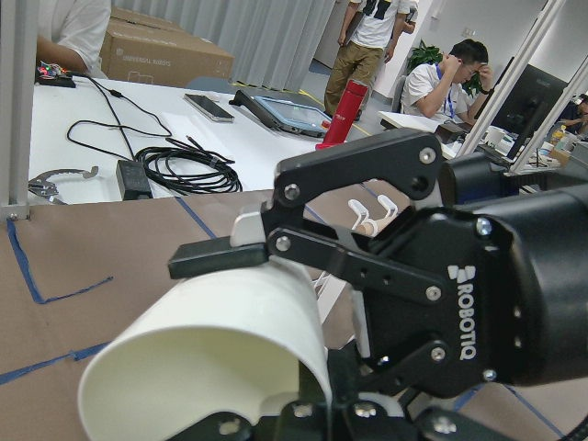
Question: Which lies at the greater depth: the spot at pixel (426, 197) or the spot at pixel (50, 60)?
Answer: The spot at pixel (50, 60) is further.

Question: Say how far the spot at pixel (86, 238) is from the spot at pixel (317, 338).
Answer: It comes to 468 millimetres.

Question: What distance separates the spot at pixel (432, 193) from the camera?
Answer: About 157 millimetres.

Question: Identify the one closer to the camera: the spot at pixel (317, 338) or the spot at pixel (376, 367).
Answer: The spot at pixel (317, 338) is closest.

